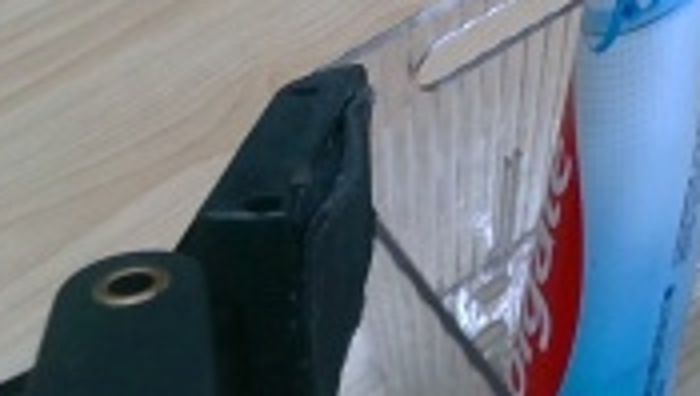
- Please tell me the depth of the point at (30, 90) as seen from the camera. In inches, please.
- Approx. 11.7 inches
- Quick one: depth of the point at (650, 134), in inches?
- Approx. 6.1 inches
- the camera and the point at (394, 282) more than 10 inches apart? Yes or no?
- No
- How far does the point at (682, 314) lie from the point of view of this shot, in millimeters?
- Approx. 175 millimeters
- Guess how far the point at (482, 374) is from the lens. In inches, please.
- Approx. 5.1 inches
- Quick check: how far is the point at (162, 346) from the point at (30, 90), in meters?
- Approx. 0.252 meters
